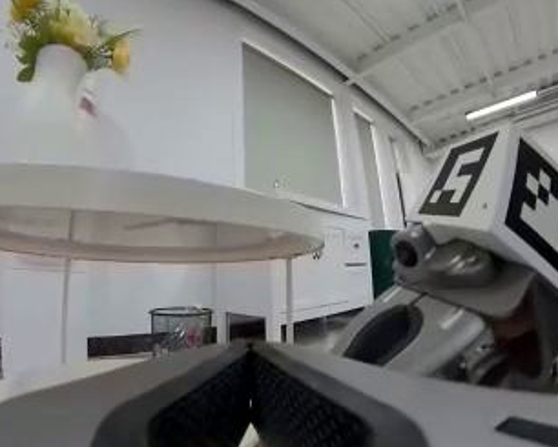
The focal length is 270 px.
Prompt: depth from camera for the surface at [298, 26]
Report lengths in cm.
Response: 255.3 cm

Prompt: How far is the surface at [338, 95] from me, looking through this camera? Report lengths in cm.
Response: 317.6 cm

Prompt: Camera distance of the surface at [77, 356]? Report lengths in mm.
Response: 799 mm

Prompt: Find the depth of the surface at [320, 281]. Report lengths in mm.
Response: 1518 mm

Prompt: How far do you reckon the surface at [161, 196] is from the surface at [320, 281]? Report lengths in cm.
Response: 144.1 cm

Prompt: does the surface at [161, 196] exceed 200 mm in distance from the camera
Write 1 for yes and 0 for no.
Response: 0

